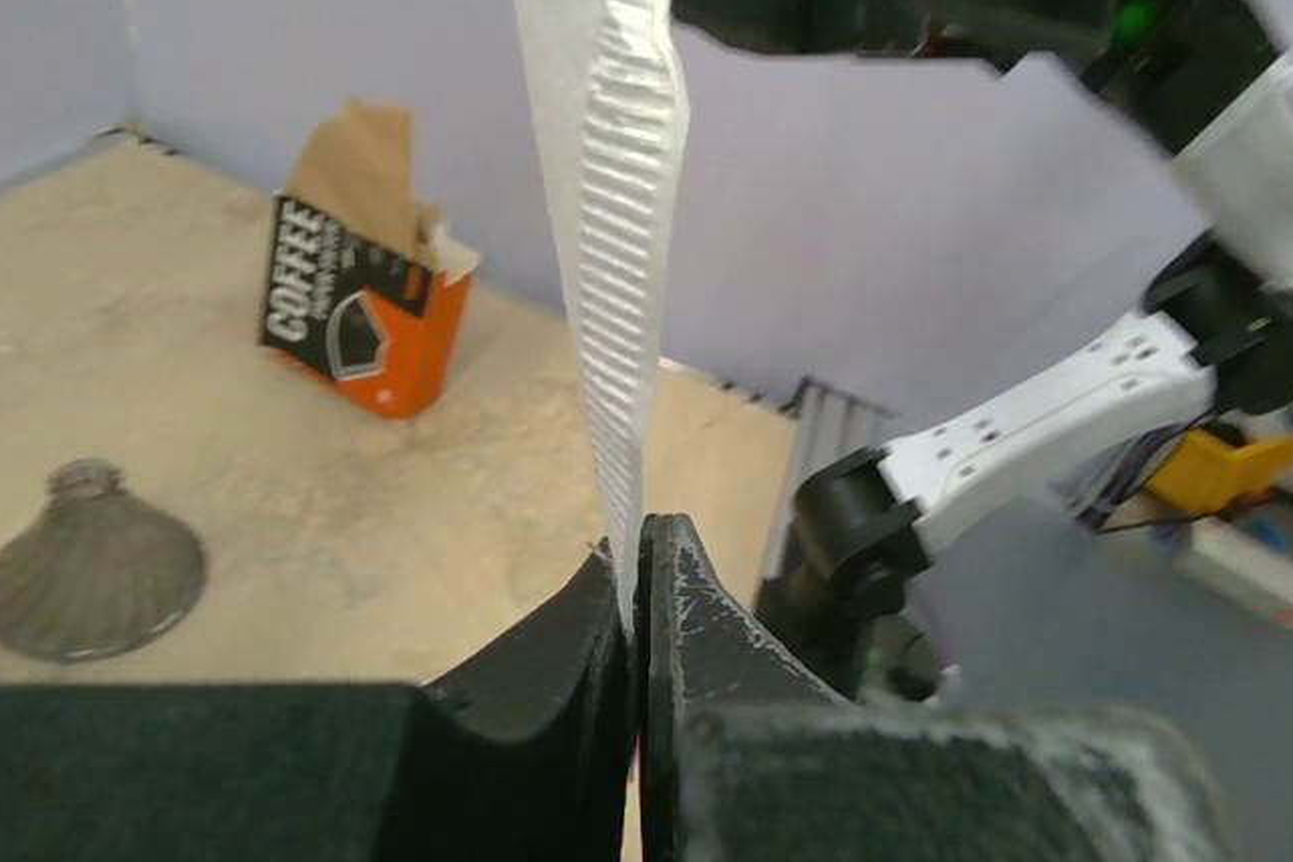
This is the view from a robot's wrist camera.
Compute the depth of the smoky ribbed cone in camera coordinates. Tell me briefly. It's roughly 18.3 inches from the lens.
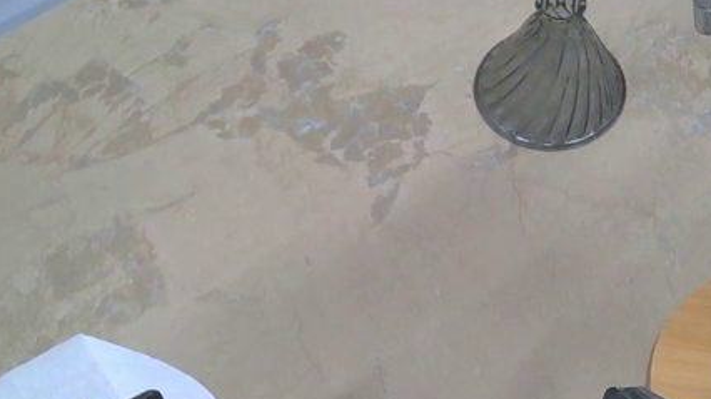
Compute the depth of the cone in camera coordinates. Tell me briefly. It's roughly 19.7 inches from the lens.
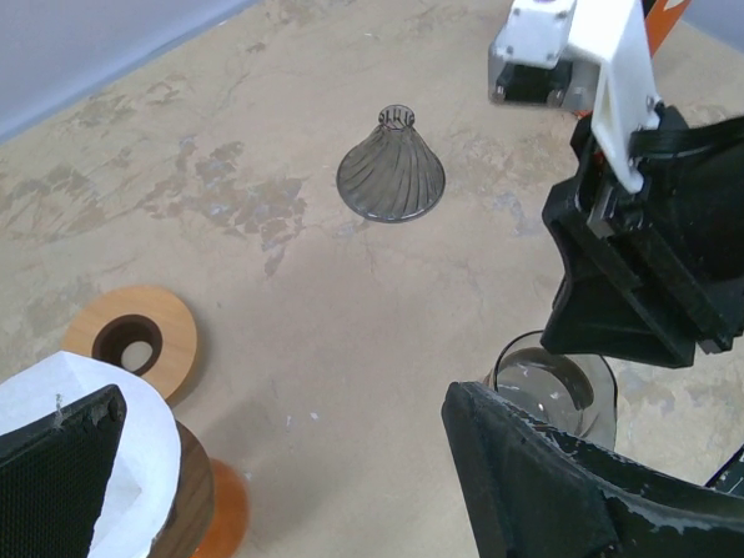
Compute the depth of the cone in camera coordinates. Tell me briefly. It's roughly 20.7 inches from the lens.
